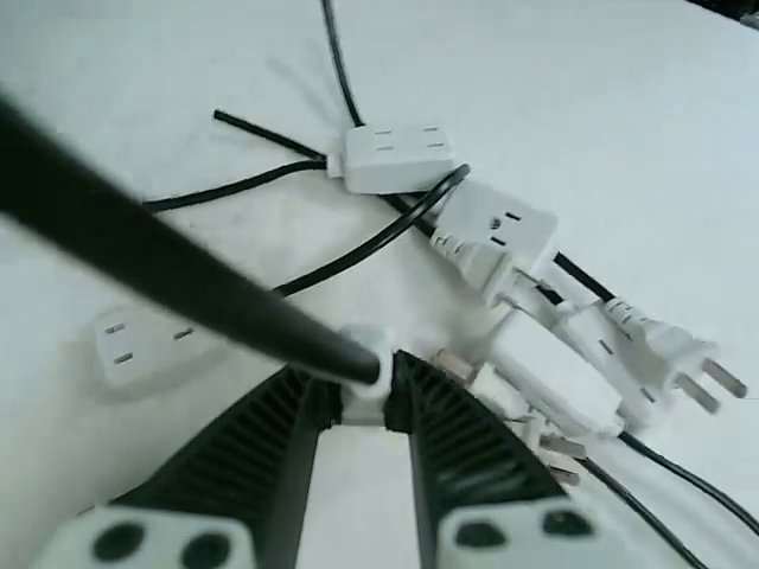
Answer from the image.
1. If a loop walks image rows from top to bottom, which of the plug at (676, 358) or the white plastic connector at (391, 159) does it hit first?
the white plastic connector
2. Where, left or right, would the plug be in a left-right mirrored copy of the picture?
left
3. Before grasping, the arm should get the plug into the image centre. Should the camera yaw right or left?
right
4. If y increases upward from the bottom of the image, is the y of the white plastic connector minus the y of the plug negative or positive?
positive
